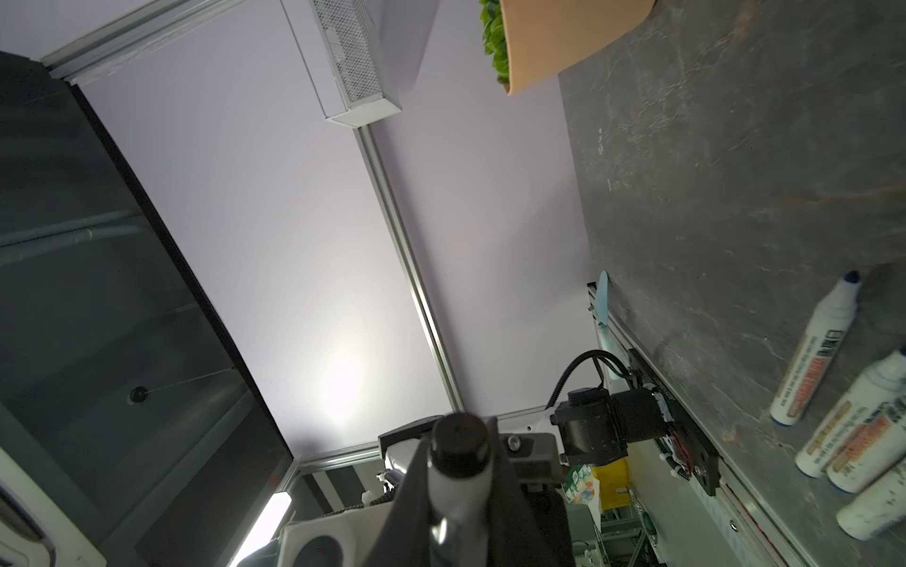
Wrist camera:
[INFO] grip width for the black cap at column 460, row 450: 0.011 m.
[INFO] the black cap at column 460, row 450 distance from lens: 0.061 m.
